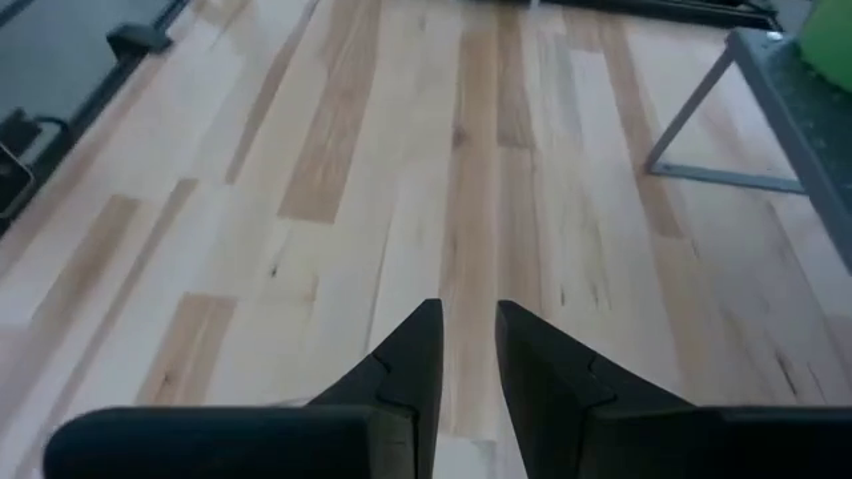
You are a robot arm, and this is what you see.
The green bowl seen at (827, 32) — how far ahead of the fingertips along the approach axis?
Approximately 197mm.
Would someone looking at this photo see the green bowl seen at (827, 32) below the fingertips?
No.
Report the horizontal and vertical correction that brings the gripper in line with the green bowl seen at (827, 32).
Right: 234mm; up: 84mm.
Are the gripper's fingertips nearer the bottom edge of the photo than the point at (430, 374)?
No.
